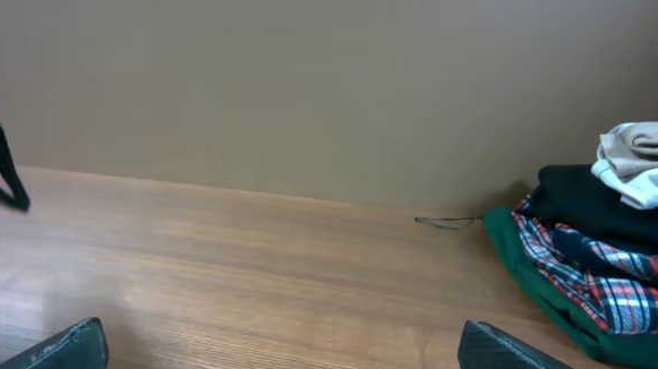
Q: How much farther forward along the gripper's pointing direction is the striped cloth at (618, 301) than the fingertips?
[A] 4.5 cm [B] 7.2 cm [C] 18.0 cm [D] 11.4 cm
A: [C] 18.0 cm
Q: Left/right offset of the striped cloth at (618, 301) with respect to the end effector?
[A] 28.0 cm to the left [B] 28.0 cm to the right
A: [B] 28.0 cm to the right
